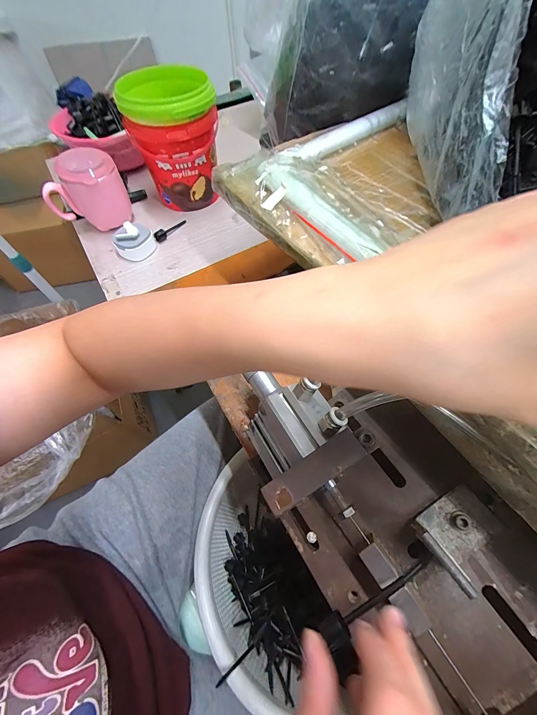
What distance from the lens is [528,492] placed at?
0.211 metres

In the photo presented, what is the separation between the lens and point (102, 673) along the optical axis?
0.204m

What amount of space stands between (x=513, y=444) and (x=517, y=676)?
0.151 metres

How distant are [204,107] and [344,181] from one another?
262mm

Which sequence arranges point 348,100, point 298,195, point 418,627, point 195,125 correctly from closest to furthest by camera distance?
point 418,627, point 298,195, point 348,100, point 195,125

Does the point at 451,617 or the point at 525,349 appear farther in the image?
the point at 451,617

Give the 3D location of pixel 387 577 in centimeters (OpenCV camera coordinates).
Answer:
(7.6, 14.0, 18.2)

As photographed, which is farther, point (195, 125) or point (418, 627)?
point (195, 125)

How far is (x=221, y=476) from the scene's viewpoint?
1.453 feet

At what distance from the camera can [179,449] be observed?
439 millimetres

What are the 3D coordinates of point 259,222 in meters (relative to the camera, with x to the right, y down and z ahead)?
(-0.008, -0.126, 0.265)

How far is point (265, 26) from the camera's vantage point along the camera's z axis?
1.716ft

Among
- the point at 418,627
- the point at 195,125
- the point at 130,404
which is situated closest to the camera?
the point at 418,627

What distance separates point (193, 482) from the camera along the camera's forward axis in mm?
418

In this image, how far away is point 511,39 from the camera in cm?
16.0

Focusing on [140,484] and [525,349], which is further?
[140,484]

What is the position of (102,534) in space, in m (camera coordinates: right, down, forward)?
(-0.206, 0.219, 0.353)

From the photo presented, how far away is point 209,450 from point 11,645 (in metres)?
0.297

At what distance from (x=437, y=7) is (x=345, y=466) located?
0.374 meters

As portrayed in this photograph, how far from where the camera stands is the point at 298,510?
0.237 meters

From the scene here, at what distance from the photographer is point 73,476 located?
2.285 ft

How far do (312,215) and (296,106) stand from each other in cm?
22.9

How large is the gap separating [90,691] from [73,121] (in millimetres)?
781
